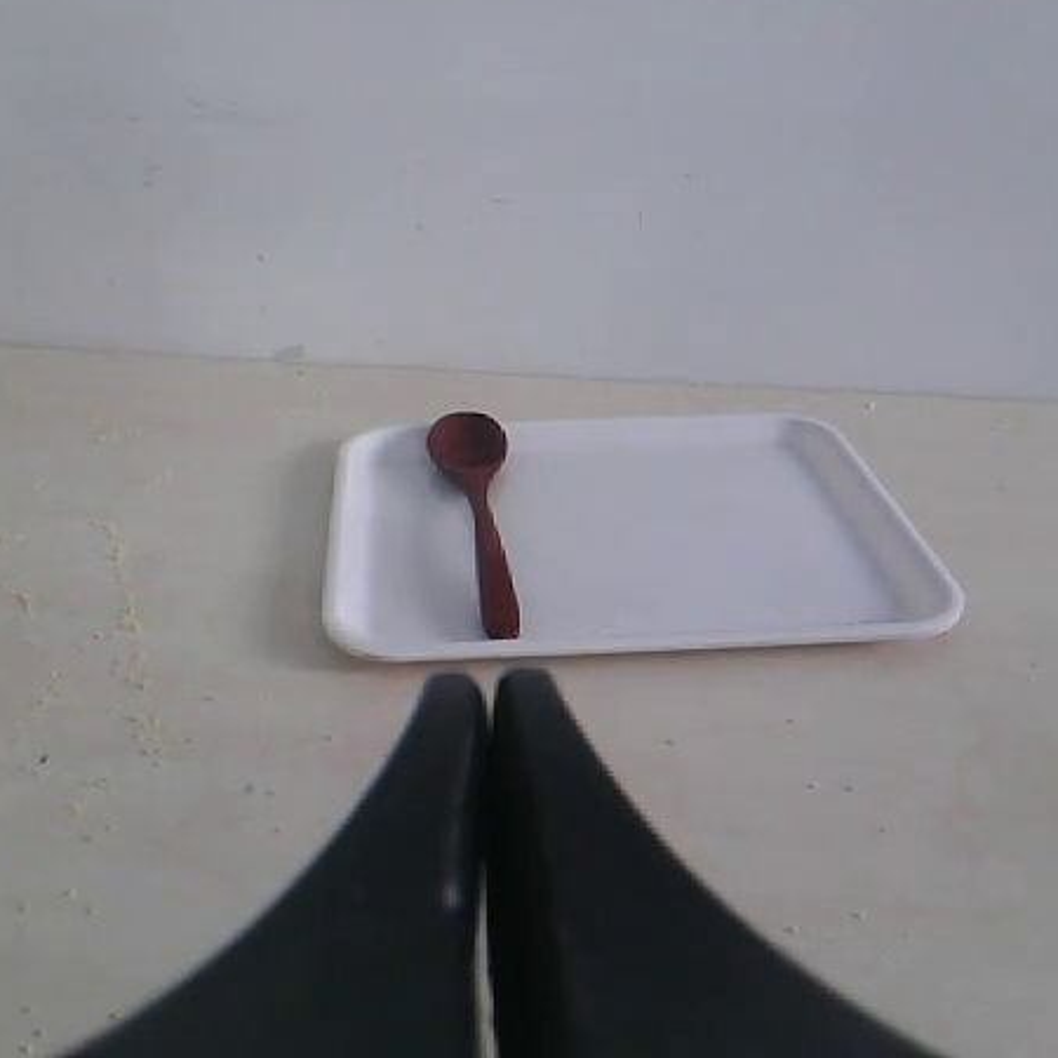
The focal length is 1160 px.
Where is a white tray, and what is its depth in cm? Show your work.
Pixel: (701, 530)
Edge pixels: (329, 546), (912, 526)
Size in pixels = √((912 - 329)² + (546 - 526)²) = 583 px
Actual size ≈ 26.3 cm
Distance from the camera = focal length · actual size / size in pixels = 1160 · 26.3 / 583 = 52.3 cm
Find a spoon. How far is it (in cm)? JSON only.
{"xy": [466, 440], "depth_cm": 59.5}
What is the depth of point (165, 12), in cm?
62.7
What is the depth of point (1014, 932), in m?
0.349
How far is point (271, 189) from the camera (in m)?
0.669
